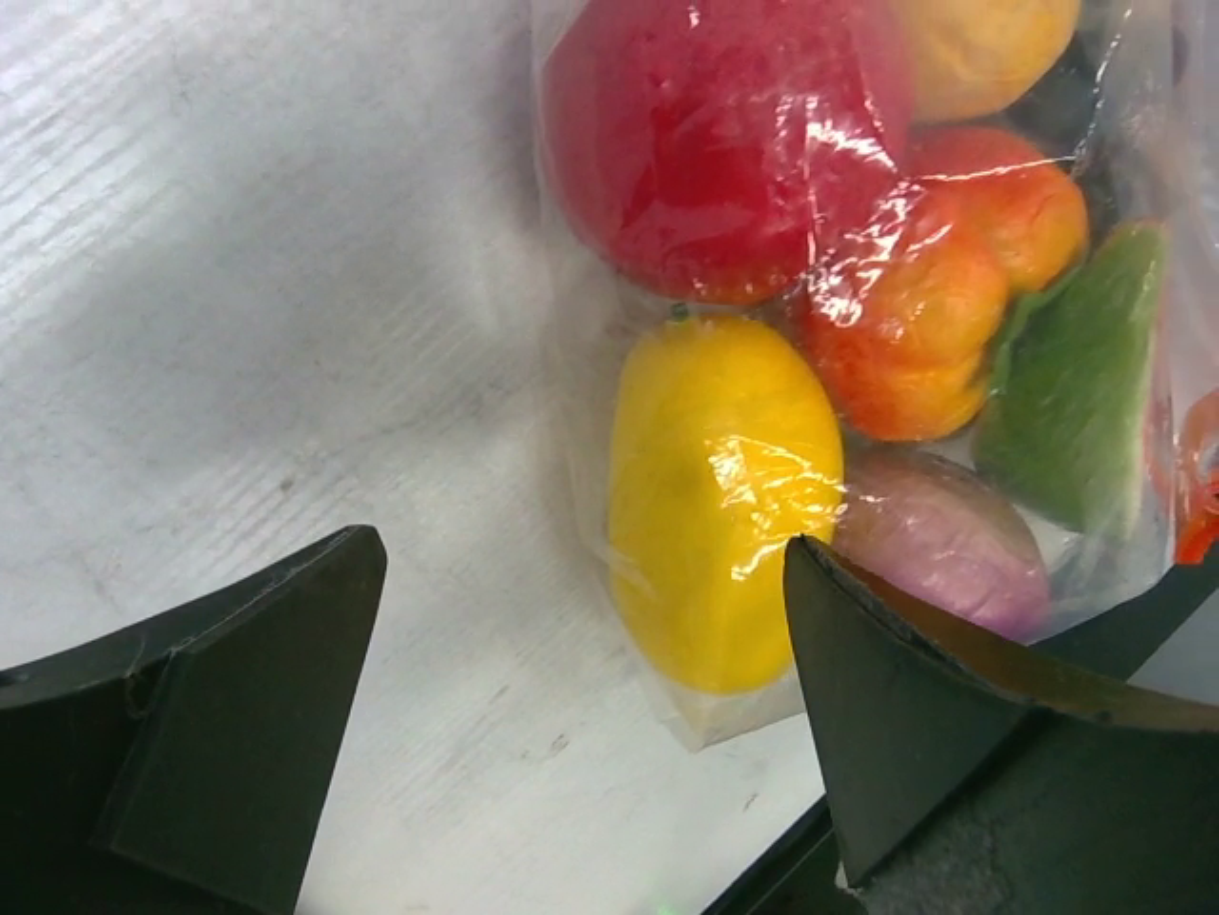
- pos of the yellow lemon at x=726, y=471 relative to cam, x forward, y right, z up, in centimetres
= (16.8, 2.7, -0.1)
